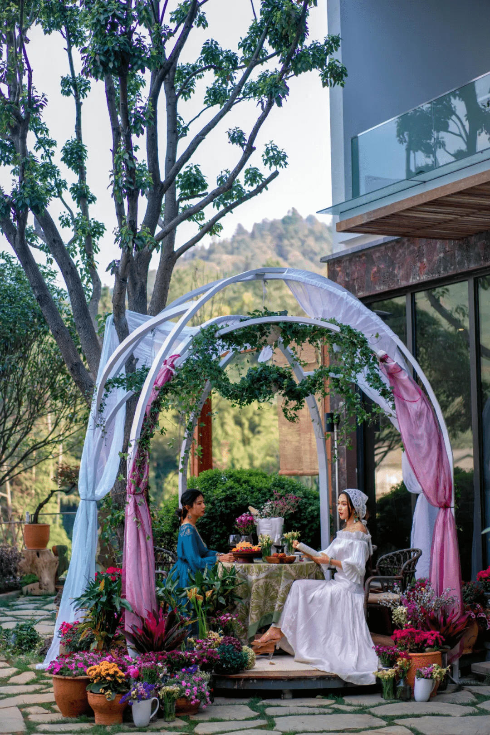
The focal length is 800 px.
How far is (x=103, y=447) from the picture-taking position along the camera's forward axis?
303 inches

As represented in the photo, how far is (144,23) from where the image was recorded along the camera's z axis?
352 inches

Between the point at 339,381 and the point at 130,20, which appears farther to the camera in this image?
the point at 130,20

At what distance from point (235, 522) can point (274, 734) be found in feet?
18.4

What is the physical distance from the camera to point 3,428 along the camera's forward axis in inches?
522

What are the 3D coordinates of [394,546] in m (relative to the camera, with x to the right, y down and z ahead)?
(1.89, 2.26, 10.08)

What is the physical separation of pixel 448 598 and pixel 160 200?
5792 millimetres

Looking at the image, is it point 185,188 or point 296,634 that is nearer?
point 296,634

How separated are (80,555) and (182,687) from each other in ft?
5.97

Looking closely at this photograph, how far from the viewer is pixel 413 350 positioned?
9844 mm

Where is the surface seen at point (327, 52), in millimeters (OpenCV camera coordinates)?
(1008, -3836, 9734)

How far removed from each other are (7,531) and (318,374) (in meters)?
13.8

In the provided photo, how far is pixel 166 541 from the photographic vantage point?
10586 millimetres

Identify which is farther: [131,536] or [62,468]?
[62,468]

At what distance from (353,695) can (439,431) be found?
290cm

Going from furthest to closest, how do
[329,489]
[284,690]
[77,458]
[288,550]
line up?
[77,458] → [329,489] → [288,550] → [284,690]

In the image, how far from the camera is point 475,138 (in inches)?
296

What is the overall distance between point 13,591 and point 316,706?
7.07 m

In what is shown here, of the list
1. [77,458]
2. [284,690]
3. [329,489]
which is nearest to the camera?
[284,690]

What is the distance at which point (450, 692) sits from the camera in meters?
6.43

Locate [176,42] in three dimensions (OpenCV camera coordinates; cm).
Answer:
(-83, -391, 962)

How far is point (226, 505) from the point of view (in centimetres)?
1123

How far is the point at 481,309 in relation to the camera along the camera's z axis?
8.77 meters
